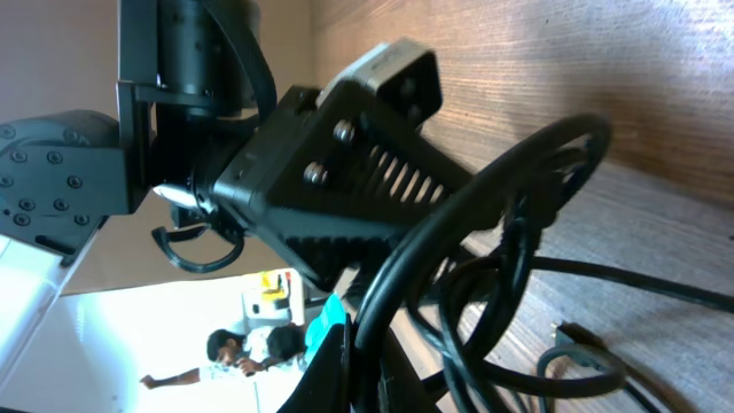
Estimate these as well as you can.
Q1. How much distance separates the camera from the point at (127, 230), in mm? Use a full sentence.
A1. By my estimate, the point at (127, 230) is 720 mm from the camera.

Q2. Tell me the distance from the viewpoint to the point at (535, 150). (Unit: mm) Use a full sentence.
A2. The point at (535, 150) lies at roughly 93 mm from the camera.

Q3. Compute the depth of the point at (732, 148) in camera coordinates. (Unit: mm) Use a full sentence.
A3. Looking through the camera, the point at (732, 148) is about 137 mm away.

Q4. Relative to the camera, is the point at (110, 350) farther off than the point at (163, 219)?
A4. Yes

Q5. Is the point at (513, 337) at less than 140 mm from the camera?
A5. No

